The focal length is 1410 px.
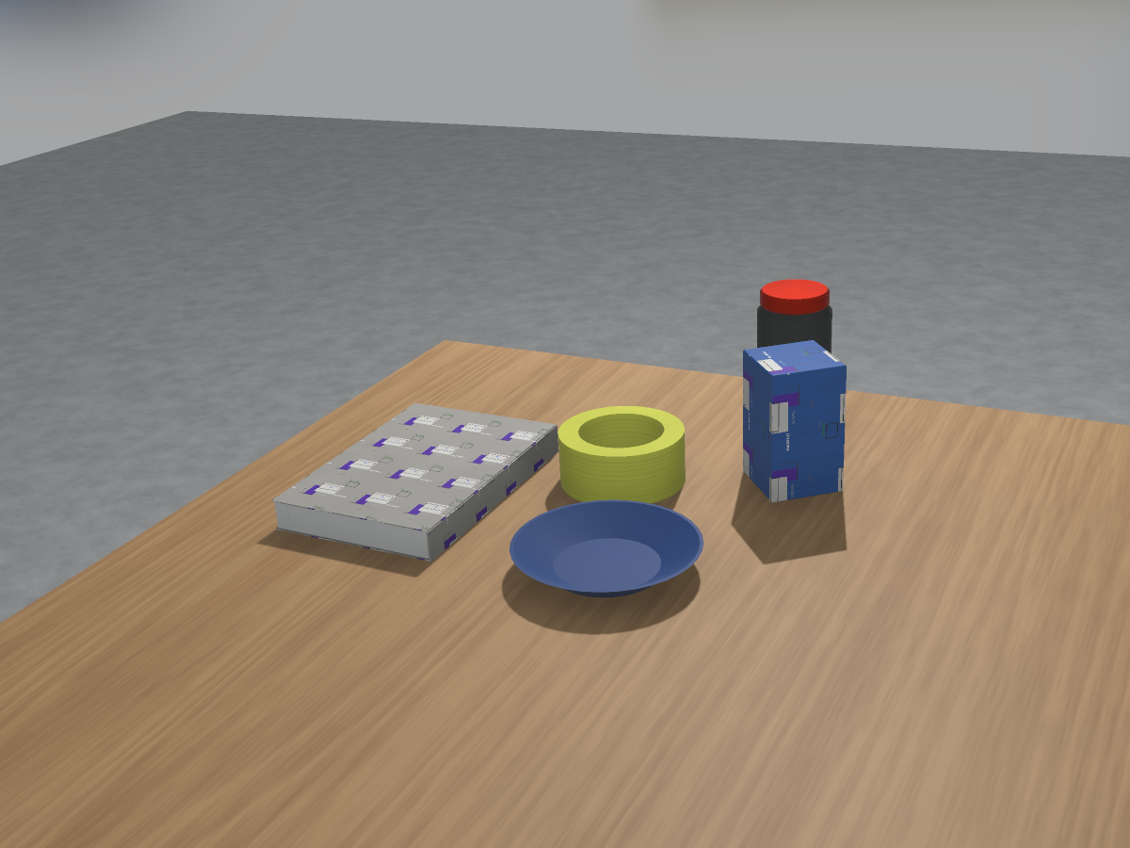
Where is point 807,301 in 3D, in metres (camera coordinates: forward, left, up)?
(1.259, -0.217, 0.109)

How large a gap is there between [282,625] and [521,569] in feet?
0.602

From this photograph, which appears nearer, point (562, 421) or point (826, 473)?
point (826, 473)

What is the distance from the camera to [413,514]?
1.156 metres

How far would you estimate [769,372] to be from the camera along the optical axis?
1.165m

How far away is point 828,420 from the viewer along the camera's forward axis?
3.892 ft

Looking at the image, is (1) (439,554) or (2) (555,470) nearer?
(1) (439,554)

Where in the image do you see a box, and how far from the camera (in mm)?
[794, 420], 1178 mm

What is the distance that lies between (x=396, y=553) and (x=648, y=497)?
22.1 centimetres

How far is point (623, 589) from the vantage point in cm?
103.7

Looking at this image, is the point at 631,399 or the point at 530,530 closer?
the point at 530,530

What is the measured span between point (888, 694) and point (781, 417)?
0.303m

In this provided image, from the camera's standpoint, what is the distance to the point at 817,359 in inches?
46.72

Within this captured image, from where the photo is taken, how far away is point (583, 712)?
935 mm

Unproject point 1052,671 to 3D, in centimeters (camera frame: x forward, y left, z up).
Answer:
(95.2, -32.9, -16.7)

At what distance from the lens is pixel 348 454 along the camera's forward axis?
1274mm

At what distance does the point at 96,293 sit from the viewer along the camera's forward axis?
14.249ft

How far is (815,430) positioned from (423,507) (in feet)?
1.098

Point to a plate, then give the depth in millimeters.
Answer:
(606, 546), 1138 millimeters
